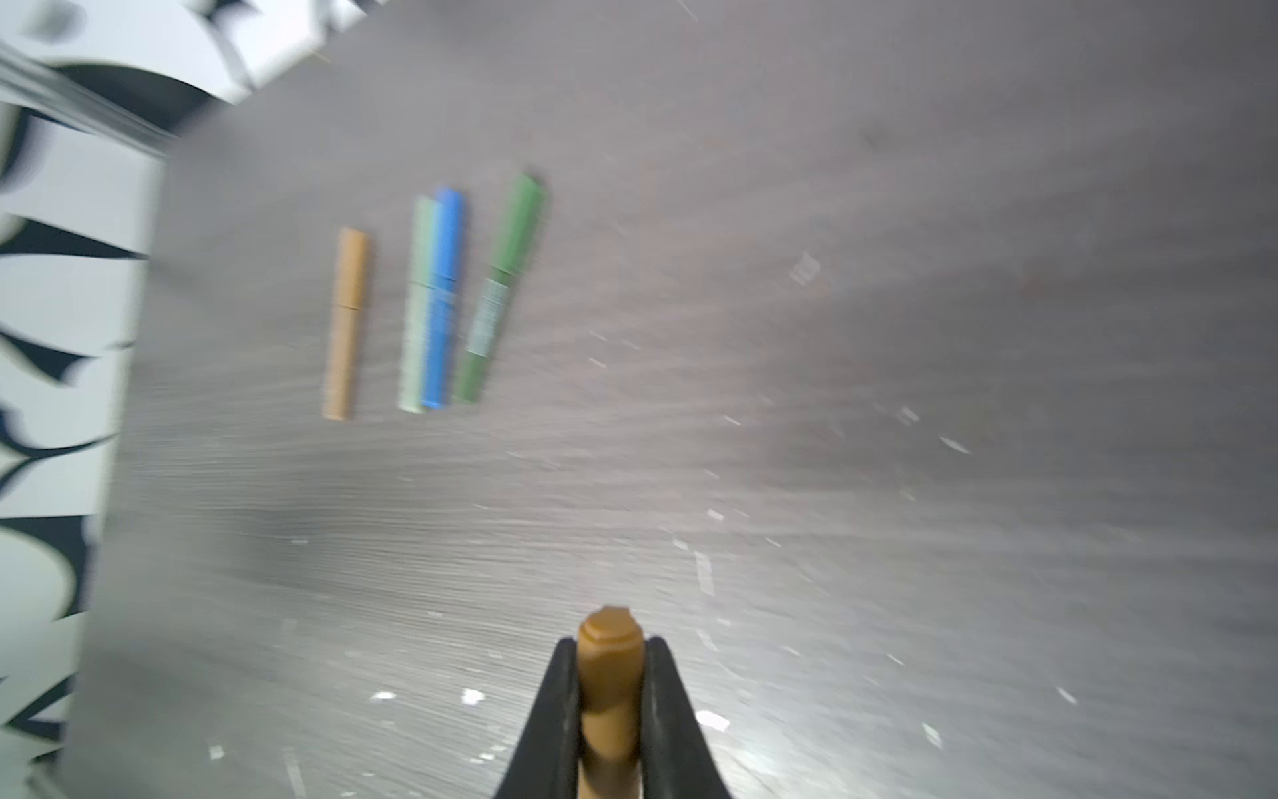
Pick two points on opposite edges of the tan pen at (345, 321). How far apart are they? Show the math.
Actual size ≈ 14.0 cm
Edges: (336, 419), (355, 230)
Apparent size = √((355 - 336)² + (419 - 230)²) = 190 px
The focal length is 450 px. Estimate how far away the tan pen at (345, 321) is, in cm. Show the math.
Distance from the camera = focal length × actual size / apparent size = 450 × 14.0 / 190 = 33.2 cm
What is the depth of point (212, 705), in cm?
37.3
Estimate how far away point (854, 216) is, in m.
0.198
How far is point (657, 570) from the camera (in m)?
0.214
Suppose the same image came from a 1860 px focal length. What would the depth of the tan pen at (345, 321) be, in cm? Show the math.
Distance from the camera = focal length × actual size / apparent size = 1860 × 14.0 / 190 = 137.1 cm
